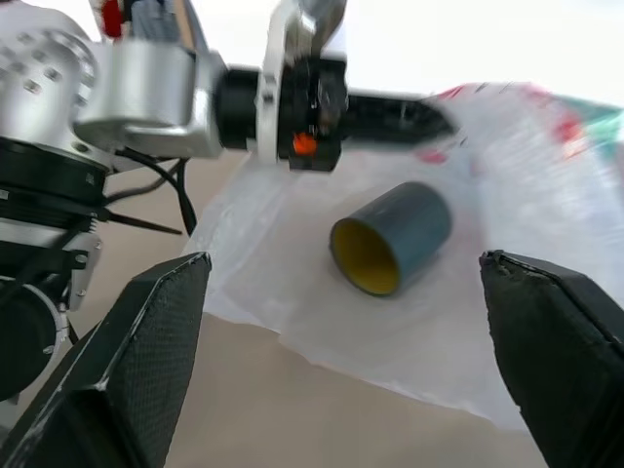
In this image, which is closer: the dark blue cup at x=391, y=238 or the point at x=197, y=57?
The point at x=197, y=57.
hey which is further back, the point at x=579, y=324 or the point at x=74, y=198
The point at x=74, y=198.
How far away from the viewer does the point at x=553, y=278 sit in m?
0.074 m.
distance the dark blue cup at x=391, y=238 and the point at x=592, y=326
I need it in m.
0.223 m.
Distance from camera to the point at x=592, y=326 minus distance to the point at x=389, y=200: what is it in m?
-0.254 m.
